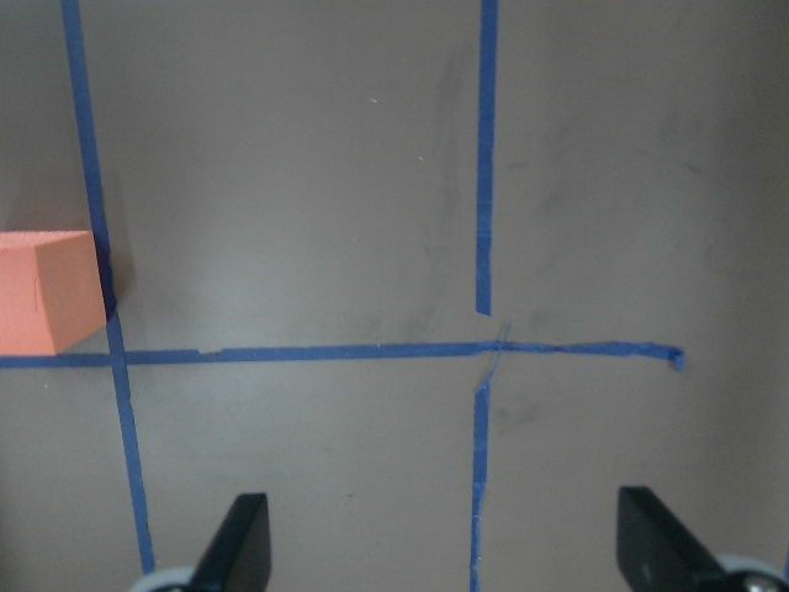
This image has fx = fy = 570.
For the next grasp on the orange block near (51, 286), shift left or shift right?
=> Left!
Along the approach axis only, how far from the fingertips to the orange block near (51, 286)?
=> 0.163 m along the approach axis.
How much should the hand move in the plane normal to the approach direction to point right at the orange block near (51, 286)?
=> It's 0.207 m to the left and 0.047 m up in the gripper's frame.
